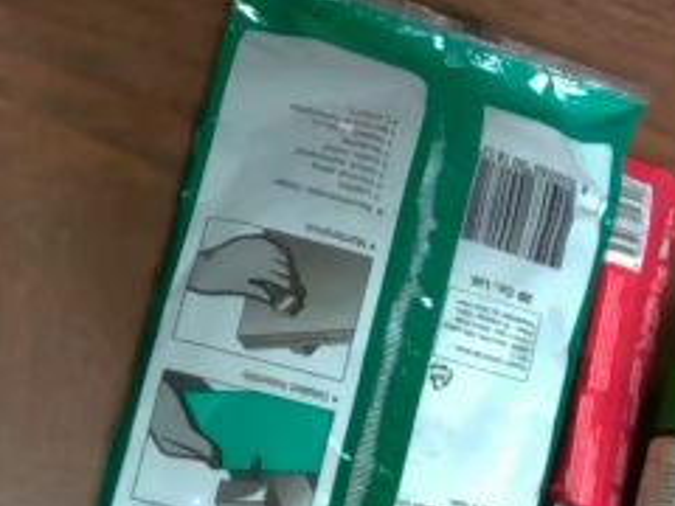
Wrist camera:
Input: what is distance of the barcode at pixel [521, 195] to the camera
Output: about 11.4 inches
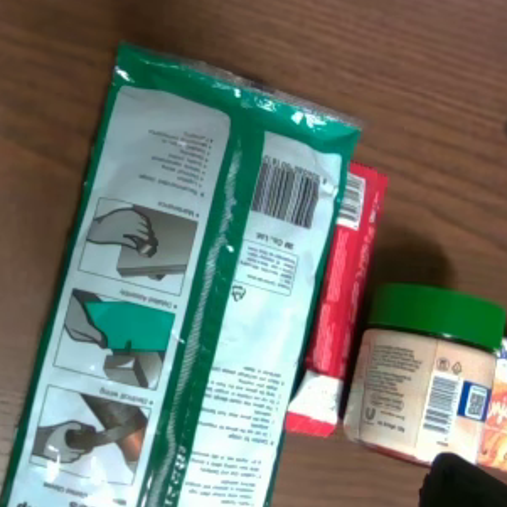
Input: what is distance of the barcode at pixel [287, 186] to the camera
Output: about 11.4 inches
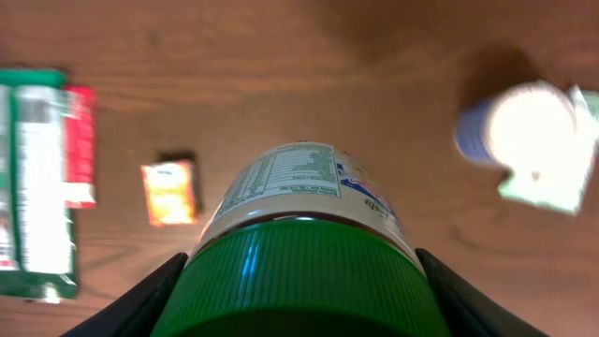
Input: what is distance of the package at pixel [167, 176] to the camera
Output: about 14.1 inches
